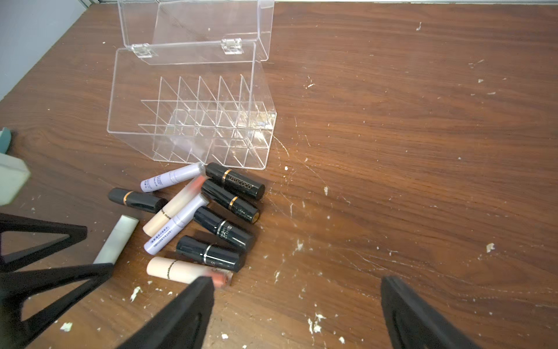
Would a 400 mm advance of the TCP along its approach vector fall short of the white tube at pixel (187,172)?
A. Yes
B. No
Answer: B
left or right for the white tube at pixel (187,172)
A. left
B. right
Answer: A
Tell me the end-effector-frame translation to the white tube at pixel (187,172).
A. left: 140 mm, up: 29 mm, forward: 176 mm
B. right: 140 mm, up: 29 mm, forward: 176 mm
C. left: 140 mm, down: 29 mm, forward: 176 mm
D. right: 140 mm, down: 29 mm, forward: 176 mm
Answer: C
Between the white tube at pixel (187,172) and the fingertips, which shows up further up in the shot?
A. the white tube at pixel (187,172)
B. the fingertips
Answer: A
